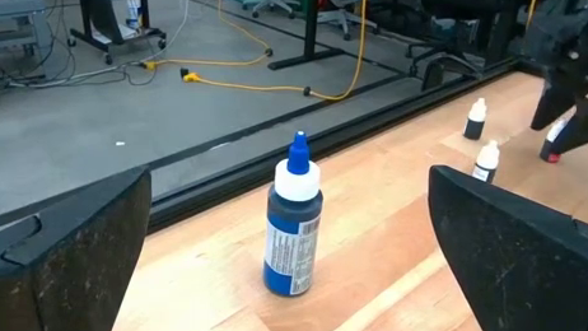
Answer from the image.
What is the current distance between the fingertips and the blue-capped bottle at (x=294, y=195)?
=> About 13.8 cm.
